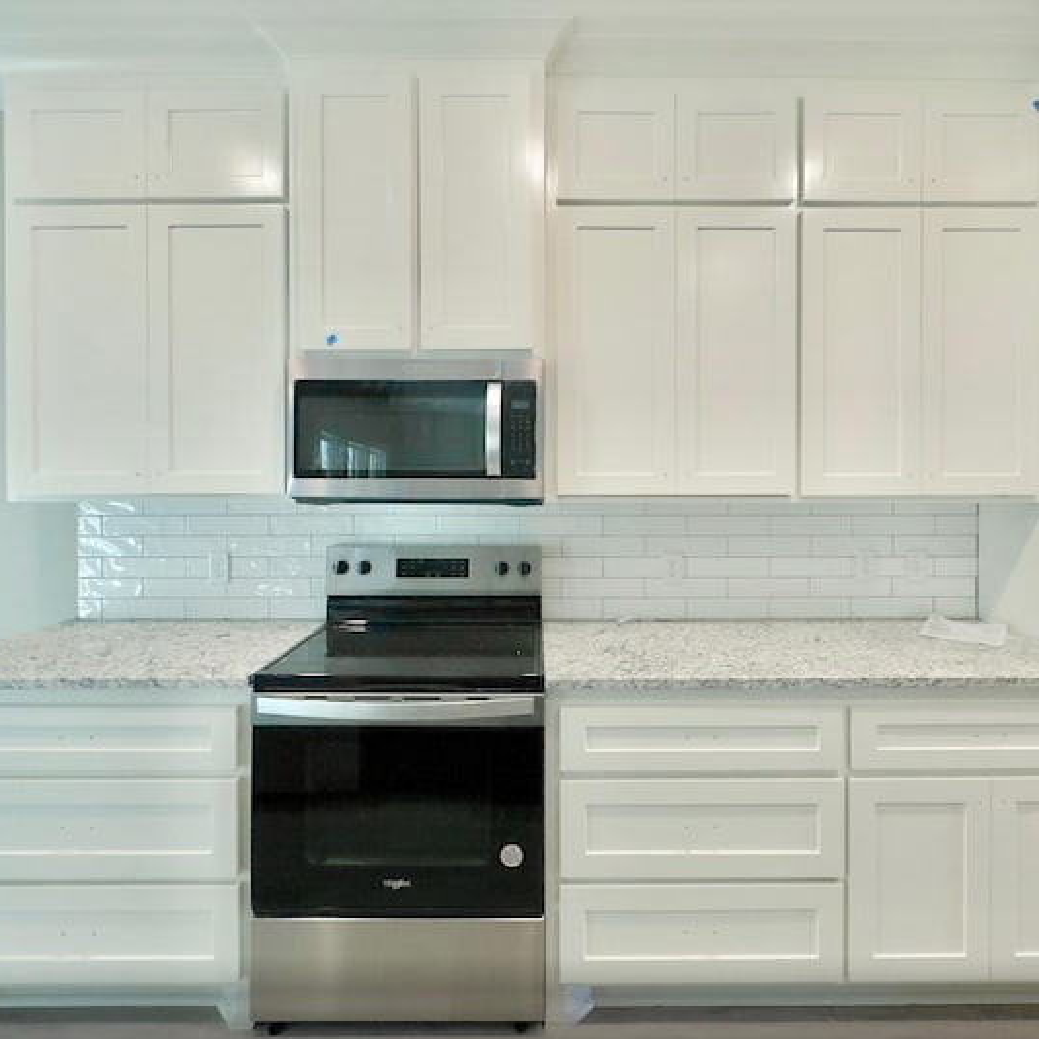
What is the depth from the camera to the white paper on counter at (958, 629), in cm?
222.5
